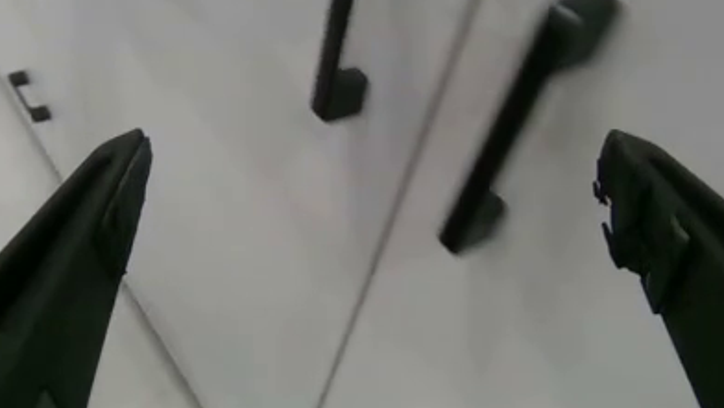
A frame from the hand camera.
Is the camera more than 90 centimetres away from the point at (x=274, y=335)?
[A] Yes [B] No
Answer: [B]
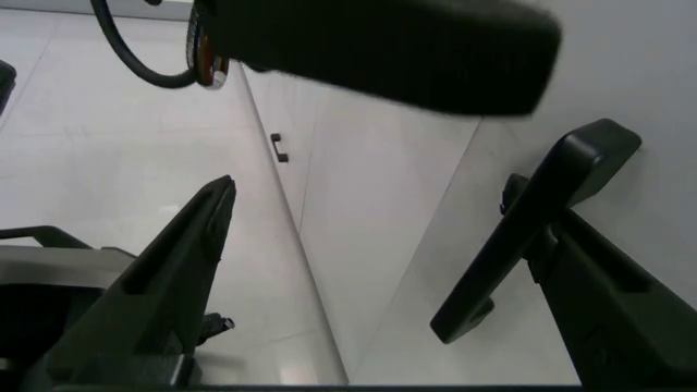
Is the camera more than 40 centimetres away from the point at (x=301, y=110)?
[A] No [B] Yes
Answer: [B]
